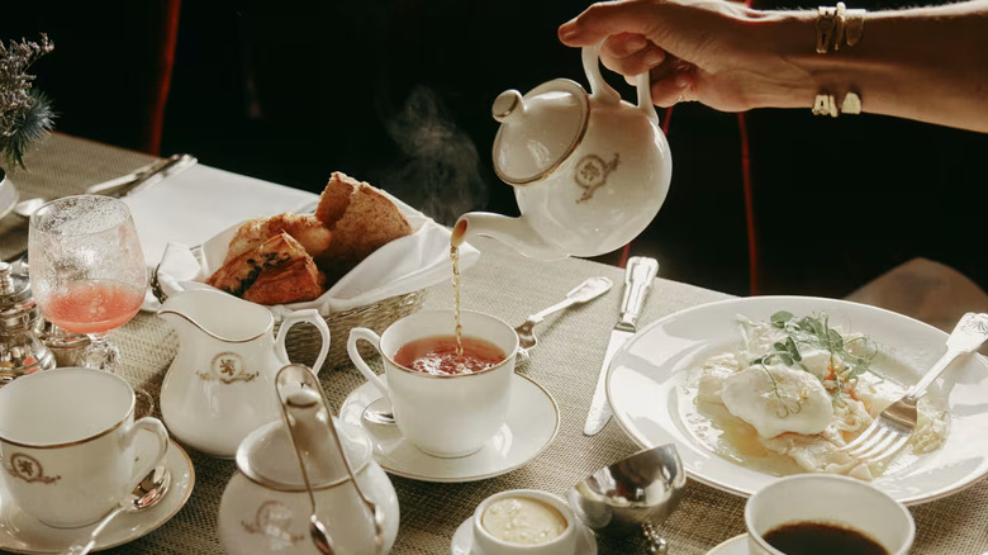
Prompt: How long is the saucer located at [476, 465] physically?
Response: Maybe 14.6 cm.

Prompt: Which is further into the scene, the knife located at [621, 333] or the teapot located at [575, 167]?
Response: Probably the knife.

